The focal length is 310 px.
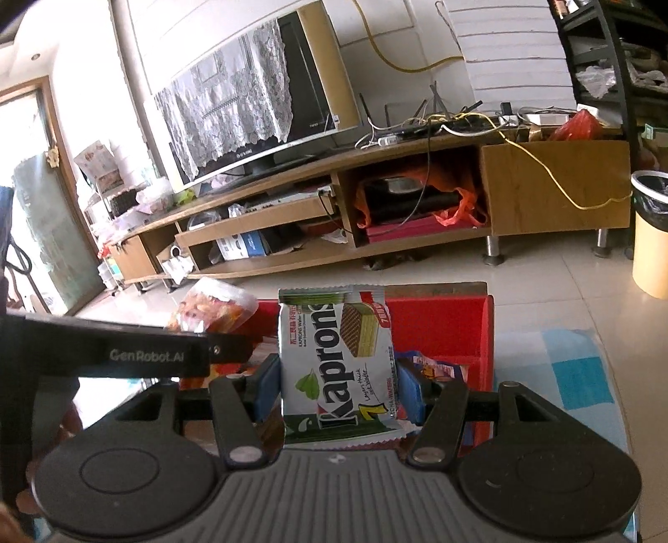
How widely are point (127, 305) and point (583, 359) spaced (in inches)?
81.04

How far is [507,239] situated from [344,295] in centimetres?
98.6

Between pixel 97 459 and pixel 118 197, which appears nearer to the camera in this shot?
pixel 97 459

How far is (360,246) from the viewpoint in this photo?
0.914 m

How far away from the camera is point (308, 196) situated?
86.0 centimetres

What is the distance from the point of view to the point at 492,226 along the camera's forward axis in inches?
28.57

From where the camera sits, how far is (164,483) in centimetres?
4.2

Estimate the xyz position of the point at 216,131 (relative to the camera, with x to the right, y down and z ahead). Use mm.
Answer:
(-472, -620, 1035)

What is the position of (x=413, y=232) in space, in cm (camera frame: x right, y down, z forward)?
(21.3, -16.4, 83.7)

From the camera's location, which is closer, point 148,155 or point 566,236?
point 566,236

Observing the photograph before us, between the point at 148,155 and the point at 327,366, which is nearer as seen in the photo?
the point at 327,366

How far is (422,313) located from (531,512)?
0.230 metres

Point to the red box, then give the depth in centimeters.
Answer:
(443,318), 25.5 centimeters

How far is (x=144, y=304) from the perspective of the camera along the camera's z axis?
1506mm

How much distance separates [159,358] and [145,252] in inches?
61.51

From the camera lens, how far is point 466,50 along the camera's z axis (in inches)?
29.44

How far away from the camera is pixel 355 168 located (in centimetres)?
85.8

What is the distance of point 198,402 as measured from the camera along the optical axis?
8.1 cm

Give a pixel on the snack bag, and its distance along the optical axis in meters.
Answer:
(212, 308), 0.184 meters
